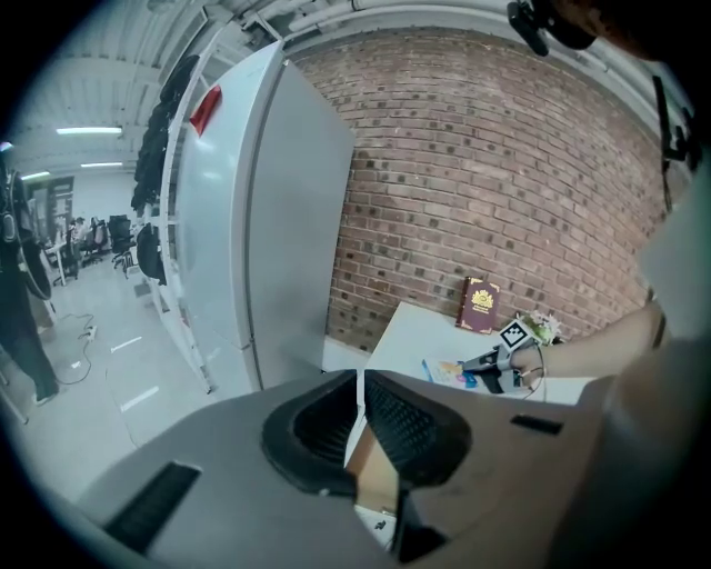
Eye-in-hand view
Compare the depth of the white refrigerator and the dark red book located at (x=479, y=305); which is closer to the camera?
white refrigerator
